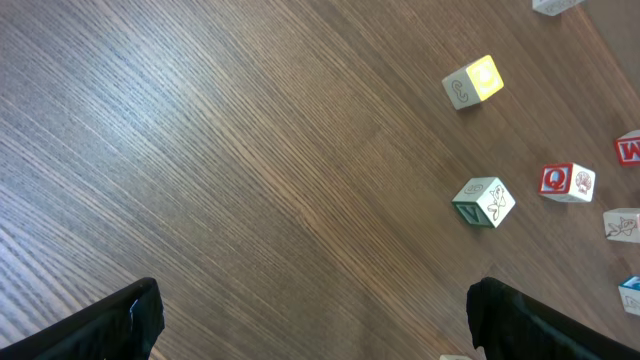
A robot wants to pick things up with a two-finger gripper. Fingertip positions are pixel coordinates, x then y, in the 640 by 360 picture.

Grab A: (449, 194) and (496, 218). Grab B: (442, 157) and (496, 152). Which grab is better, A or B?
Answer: A

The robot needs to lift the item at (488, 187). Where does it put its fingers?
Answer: [[440, 187], [491, 237]]

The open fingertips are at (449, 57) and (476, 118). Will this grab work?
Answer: Yes

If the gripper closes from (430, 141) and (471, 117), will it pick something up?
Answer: No

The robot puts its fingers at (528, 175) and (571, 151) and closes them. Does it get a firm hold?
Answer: No

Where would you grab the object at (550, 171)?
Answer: [[554, 216], [557, 151]]

